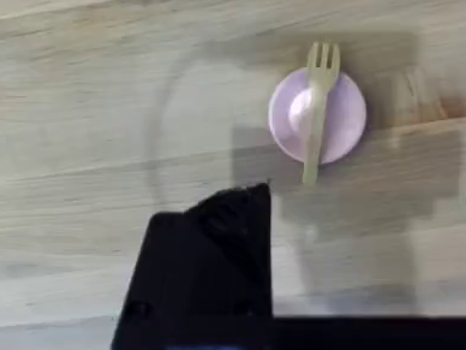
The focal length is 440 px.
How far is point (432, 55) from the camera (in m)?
0.356
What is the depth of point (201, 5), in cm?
36.1
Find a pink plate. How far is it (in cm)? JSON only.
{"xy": [290, 102], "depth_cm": 36.2}
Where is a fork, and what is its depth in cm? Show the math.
Pixel: (324, 58)
Opposite edges: (320, 160), (325, 43)
Size in the image = √((325 - 320)² + (160 - 43)²) = 117 px
True size ≈ 9.3 cm
Distance from the camera = focal length · true size / size in the image = 440 · 9.3 / 117 = 35.0 cm
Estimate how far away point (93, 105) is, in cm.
38.0
